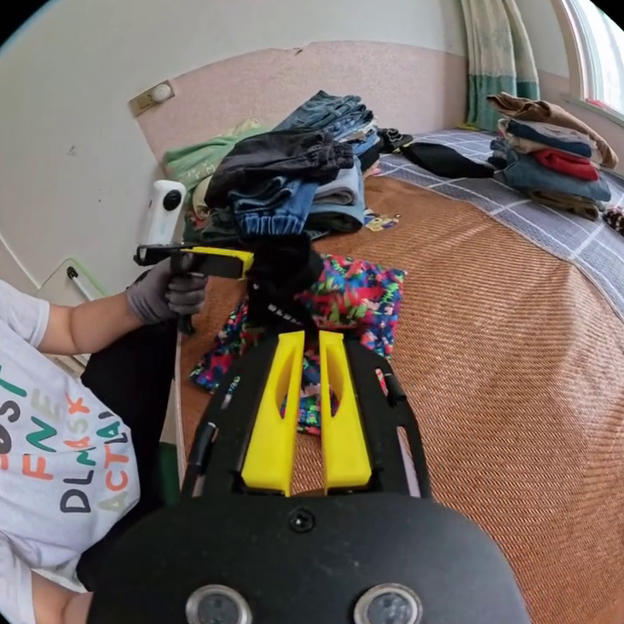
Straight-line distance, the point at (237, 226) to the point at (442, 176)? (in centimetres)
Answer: 61.6 cm or so.
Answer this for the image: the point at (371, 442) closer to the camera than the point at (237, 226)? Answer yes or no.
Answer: Yes.
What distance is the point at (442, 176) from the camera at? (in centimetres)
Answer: It's about 61.7 cm away.
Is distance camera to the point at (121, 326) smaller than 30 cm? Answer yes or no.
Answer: No.
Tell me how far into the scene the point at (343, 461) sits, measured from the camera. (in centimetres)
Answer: About 6.0 cm.
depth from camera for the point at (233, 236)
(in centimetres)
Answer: 55.2 cm from the camera.
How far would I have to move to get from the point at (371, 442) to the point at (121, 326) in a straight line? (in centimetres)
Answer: About 48.2 cm apart.
